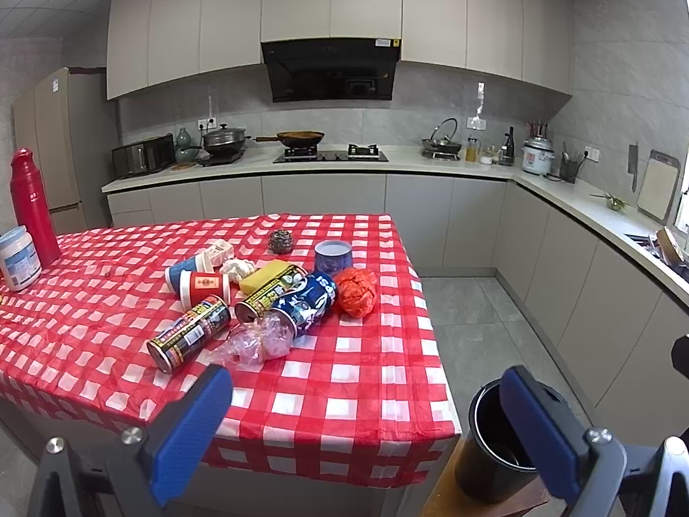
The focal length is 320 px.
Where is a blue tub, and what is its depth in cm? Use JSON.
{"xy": [332, 256], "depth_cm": 55.0}
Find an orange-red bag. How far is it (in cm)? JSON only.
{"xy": [354, 290], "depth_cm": 47.7}
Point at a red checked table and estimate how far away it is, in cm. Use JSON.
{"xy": [352, 390], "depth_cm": 35.6}
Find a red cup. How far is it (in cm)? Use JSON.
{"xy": [204, 284], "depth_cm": 45.1}
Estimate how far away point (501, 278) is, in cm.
214.5
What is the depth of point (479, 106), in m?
2.092
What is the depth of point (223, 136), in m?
1.874
